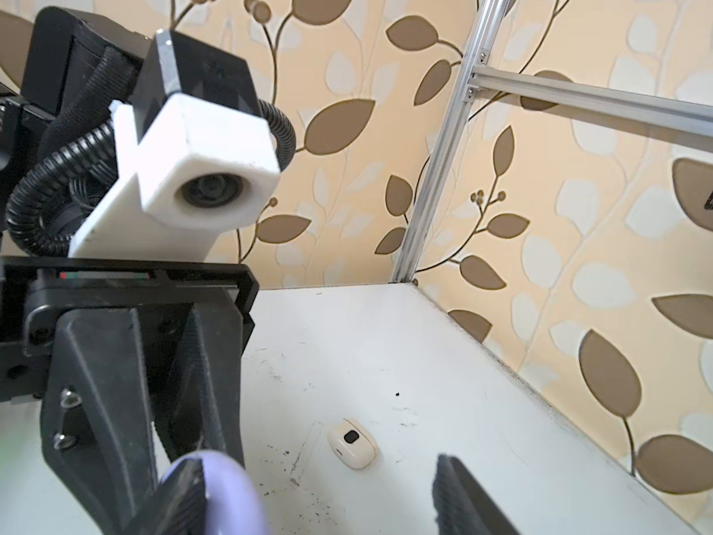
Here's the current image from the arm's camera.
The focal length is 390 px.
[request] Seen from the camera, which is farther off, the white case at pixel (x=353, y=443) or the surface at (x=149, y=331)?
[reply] the white case at pixel (x=353, y=443)
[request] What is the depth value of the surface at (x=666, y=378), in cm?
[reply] 56.1 centimetres
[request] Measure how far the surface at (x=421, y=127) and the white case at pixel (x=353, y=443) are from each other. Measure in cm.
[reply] 59.4 centimetres
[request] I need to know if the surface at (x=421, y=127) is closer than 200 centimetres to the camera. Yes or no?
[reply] yes
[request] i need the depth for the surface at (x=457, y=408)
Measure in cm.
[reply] 57.5 centimetres
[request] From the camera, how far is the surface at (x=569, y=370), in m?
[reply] 0.659 metres
